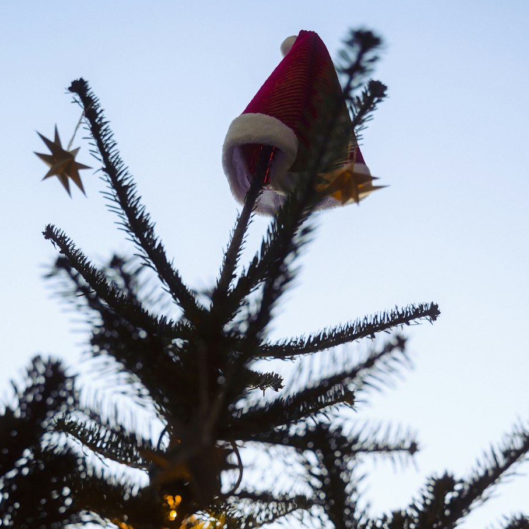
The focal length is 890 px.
Q: Camera distance of the red santa hat at pixel (291, 129)? Use m.
A: 1.48
Q: What is the real-world size of the star ornament at pixel (62, 163) at its longest? Use m.
A: 0.12
Q: Report the depth value at the star ornament at pixel (62, 163). Use m.
A: 1.36
